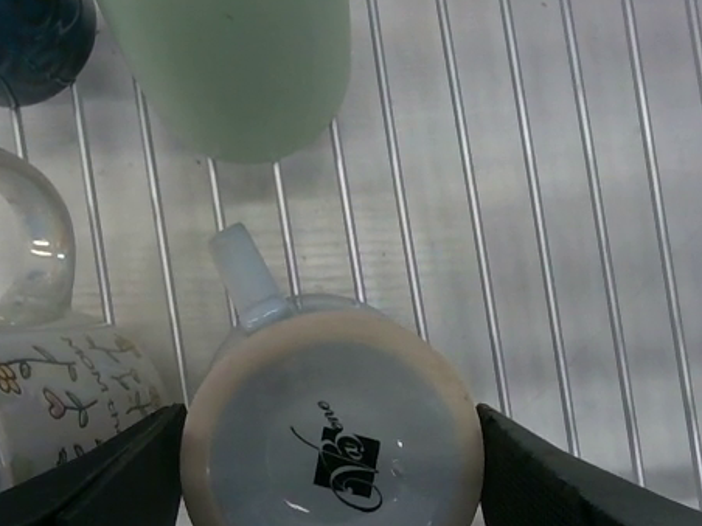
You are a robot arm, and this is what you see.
(1) To place the white mug at (x=334, y=447) at the dark blue mug at (x=2, y=25), which direction across the image would it travel, left or right?
Solution: Left
(2) Toward the dark blue mug at (x=2, y=25), does the white mug at (x=334, y=447) need to move up or down in the image?
Solution: Up
